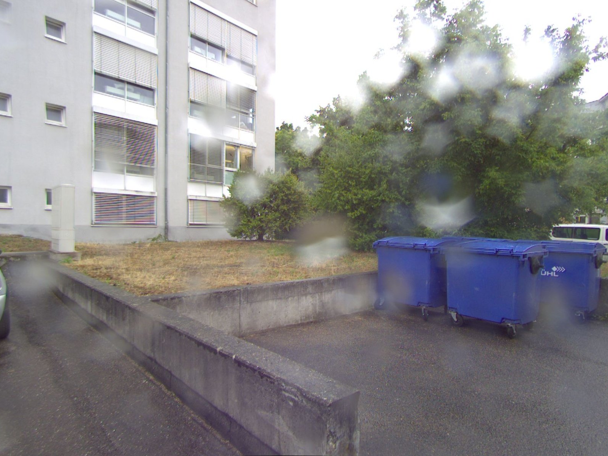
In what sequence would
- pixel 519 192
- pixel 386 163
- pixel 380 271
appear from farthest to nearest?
1. pixel 519 192
2. pixel 386 163
3. pixel 380 271

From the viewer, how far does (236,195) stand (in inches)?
632

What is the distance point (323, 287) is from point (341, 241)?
7164 millimetres

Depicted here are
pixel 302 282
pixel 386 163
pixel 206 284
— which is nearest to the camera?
pixel 206 284

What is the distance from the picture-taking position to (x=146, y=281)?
5.35 metres

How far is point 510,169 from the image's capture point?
34.2 ft

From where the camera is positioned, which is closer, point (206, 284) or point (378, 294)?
point (206, 284)

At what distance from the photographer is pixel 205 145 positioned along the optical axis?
18.9m

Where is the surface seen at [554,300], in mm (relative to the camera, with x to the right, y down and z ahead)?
(4355, 1217, 6679)

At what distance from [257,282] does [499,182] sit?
7589 millimetres

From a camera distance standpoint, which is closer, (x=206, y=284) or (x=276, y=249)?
(x=206, y=284)

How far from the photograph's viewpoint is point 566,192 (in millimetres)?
13515

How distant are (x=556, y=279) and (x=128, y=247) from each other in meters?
10.5

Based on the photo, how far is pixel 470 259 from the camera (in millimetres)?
5802

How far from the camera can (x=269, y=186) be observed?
1549 centimetres

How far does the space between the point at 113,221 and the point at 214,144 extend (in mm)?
6396

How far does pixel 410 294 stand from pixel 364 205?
637cm

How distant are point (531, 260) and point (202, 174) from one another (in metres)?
15.9

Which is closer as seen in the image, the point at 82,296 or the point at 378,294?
the point at 378,294

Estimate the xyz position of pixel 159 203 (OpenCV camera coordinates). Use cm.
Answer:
(-665, -108, 1698)

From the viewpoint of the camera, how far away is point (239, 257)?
927 centimetres

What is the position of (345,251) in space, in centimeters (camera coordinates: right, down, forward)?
(118, 64, 1067)

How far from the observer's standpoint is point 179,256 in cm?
901
